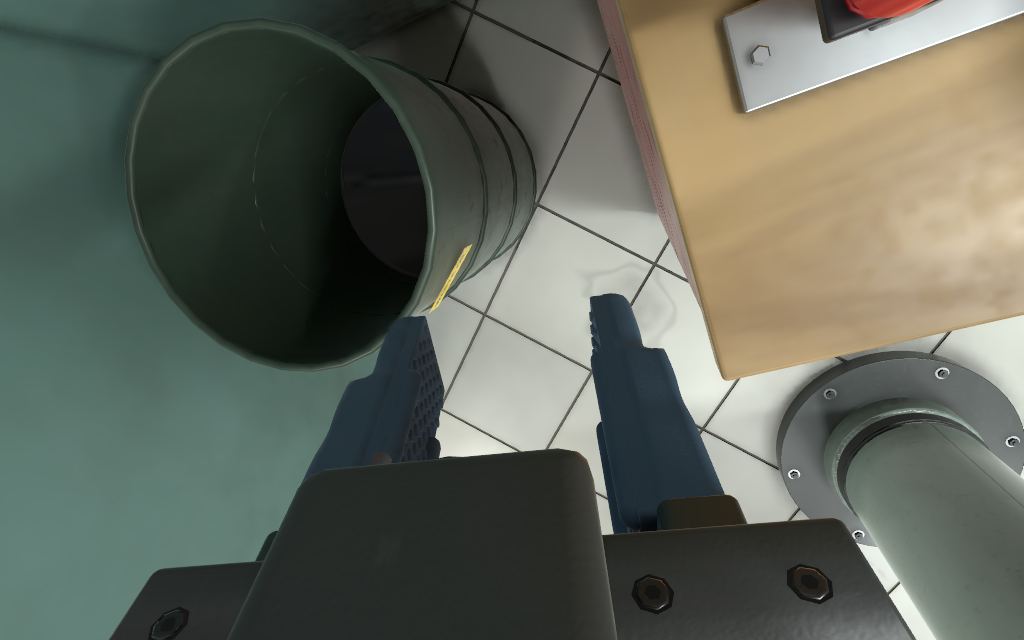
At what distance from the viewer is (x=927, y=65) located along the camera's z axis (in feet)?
1.038

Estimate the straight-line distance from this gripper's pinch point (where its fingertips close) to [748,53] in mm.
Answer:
281

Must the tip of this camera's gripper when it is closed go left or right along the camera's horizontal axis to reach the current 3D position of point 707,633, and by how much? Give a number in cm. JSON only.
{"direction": "right", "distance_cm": 2.1}

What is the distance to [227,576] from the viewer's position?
0.240 ft

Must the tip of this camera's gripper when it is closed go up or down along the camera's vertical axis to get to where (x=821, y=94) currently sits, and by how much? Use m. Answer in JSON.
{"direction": "up", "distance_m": 0.148}

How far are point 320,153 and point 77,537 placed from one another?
73.0cm

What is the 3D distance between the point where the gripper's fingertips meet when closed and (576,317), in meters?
1.154

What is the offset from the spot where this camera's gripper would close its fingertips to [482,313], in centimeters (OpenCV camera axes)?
(-7.6, -2.4, 119.7)

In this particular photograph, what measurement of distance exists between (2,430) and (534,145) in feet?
3.327

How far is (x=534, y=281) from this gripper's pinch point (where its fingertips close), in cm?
114.6

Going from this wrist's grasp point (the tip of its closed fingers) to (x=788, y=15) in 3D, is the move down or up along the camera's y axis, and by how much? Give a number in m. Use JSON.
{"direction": "up", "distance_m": 0.189}

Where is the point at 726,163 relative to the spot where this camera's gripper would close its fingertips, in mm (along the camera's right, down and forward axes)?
(143, -112, 196)

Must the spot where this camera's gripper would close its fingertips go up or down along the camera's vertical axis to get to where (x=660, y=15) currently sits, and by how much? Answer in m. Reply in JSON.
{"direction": "up", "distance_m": 0.201}

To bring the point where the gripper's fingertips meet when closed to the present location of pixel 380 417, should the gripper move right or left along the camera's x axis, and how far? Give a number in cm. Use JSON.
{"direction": "left", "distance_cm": 2.9}

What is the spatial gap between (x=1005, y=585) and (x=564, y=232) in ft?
3.099

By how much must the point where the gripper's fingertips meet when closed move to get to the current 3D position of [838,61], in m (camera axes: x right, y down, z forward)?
(0.195, -0.162, 0.160)

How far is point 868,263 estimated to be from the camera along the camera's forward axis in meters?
0.354

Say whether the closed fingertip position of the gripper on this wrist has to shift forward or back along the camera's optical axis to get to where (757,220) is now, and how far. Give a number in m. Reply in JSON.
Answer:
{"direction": "forward", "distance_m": 0.202}

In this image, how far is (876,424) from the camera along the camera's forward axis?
3.649ft

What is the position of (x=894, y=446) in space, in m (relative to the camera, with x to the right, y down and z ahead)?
(0.748, 0.247, 1.041)
